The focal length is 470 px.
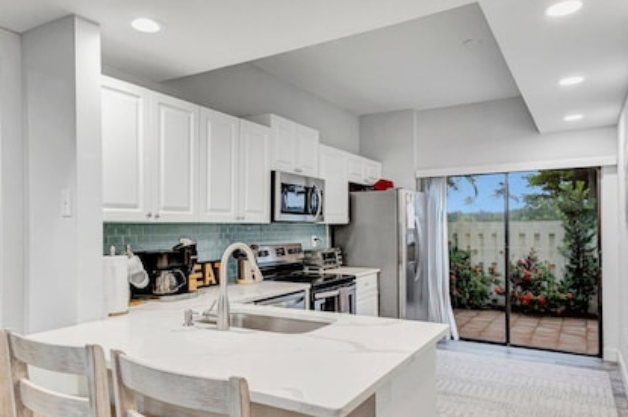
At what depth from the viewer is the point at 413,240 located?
5.14 meters

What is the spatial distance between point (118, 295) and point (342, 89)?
316 centimetres

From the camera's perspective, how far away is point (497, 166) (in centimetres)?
512

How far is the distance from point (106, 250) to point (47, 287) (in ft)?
2.16

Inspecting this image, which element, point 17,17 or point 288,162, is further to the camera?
point 288,162

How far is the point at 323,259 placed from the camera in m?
4.67

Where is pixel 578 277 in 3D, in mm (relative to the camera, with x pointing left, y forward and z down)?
(-2792, 4900, 727)

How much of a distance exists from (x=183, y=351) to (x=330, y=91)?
12.1 ft

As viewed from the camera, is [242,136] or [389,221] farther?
[389,221]

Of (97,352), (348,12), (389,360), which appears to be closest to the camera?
(97,352)

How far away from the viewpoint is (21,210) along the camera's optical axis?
246 centimetres

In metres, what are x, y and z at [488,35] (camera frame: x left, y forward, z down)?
(-1.29, 3.48, -1.28)

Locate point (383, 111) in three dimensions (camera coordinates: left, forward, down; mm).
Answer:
(-842, 5681, -1168)

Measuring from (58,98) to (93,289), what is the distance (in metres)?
0.95

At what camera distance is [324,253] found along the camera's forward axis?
4730mm

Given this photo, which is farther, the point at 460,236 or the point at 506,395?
the point at 460,236

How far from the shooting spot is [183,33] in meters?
2.52

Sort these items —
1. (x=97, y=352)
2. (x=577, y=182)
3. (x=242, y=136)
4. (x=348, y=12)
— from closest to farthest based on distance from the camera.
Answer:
(x=97, y=352)
(x=348, y=12)
(x=242, y=136)
(x=577, y=182)

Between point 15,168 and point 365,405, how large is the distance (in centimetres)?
211

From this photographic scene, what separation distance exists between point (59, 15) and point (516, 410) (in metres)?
3.72

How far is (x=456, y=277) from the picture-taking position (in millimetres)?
5490

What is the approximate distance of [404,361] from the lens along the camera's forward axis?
1538mm

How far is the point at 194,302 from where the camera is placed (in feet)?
9.64
